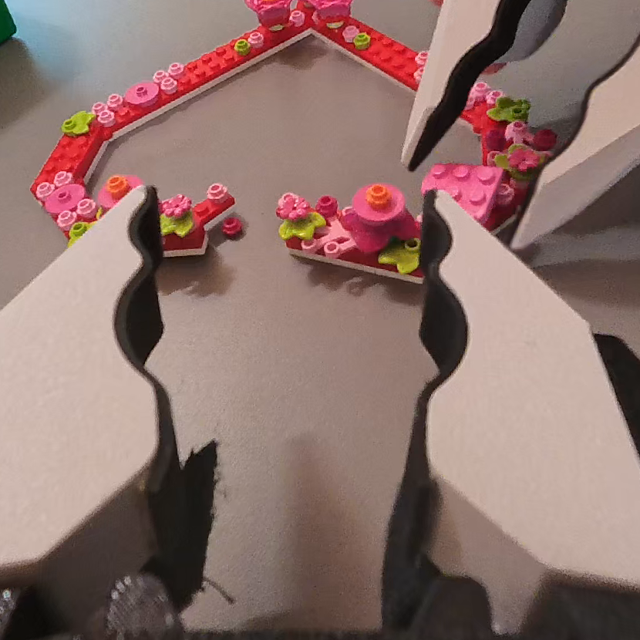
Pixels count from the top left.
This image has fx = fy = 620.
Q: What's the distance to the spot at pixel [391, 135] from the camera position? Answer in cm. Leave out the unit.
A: 24.5
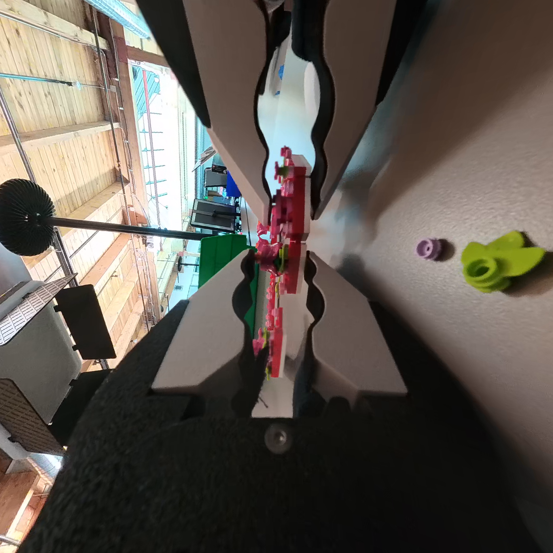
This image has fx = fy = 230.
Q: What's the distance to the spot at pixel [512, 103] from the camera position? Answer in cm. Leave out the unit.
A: 5.8
